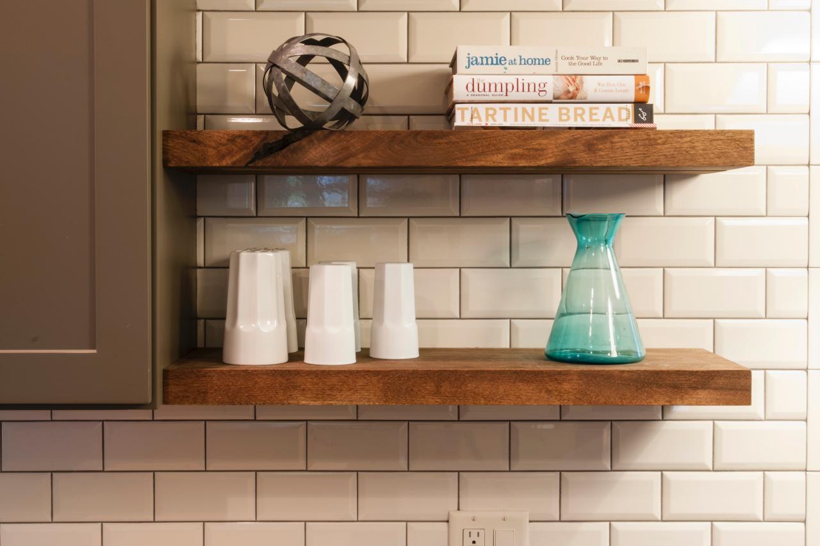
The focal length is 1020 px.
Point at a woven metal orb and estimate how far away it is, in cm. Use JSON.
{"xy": [298, 73], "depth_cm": 127.9}
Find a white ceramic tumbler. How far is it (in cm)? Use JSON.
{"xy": [255, 310], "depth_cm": 131.5}
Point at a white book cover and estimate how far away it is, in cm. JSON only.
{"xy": [548, 60], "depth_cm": 131.5}
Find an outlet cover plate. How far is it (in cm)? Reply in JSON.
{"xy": [489, 525], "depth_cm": 148.0}
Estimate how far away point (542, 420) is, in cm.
148.5
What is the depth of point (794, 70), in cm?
147.0
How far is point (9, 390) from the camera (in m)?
1.212
